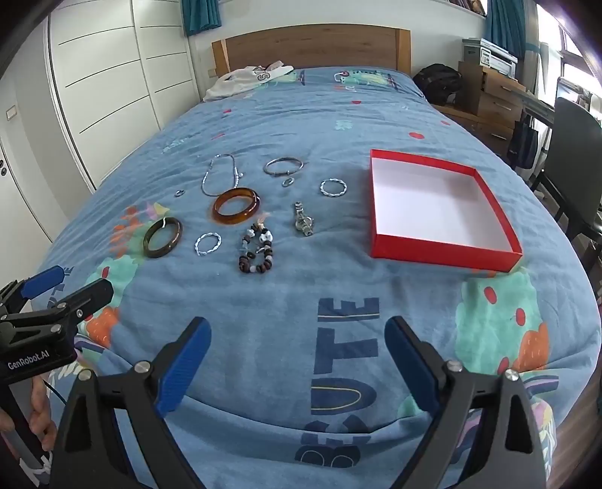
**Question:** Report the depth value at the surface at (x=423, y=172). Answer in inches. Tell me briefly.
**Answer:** From where the picture was taken, the surface at (x=423, y=172) is about 13.4 inches away.

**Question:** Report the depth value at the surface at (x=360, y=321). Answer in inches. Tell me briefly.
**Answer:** From where the picture was taken, the surface at (x=360, y=321) is about 8.1 inches away.

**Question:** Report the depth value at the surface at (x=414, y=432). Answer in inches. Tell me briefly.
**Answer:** From where the picture was taken, the surface at (x=414, y=432) is about 5.4 inches away.

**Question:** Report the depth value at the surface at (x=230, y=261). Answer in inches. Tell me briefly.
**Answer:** From where the picture was taken, the surface at (x=230, y=261) is about 10.7 inches away.

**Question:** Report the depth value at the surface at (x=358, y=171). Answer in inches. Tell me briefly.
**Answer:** From where the picture was taken, the surface at (x=358, y=171) is about 14.2 inches away.

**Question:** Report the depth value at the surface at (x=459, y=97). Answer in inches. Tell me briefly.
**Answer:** From where the picture was taken, the surface at (x=459, y=97) is about 46.8 inches away.

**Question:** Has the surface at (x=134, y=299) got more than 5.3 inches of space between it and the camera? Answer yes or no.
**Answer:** Yes.

